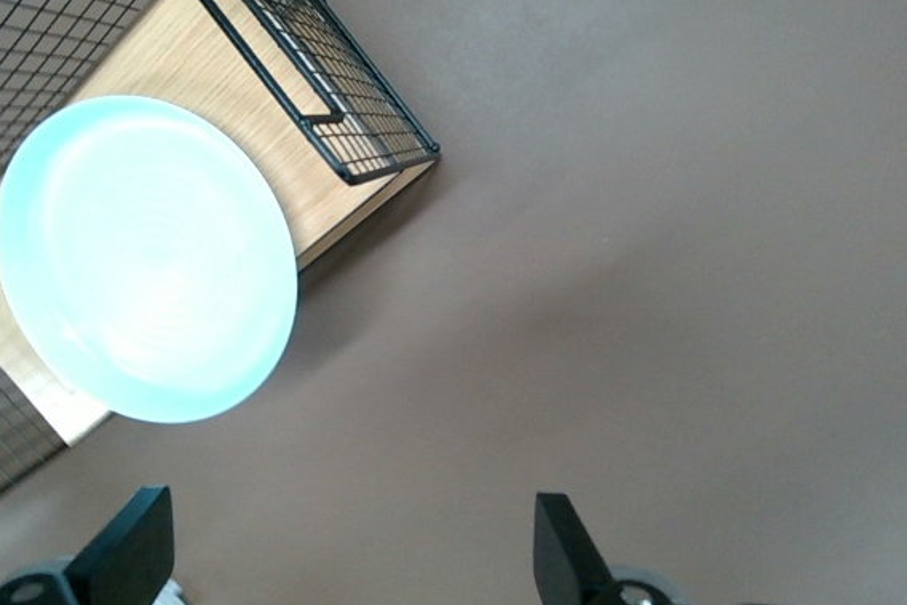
Input: Tell the distance of the fingers tips to the plate at 142,259.
Output: My estimate: 25.3 centimetres.
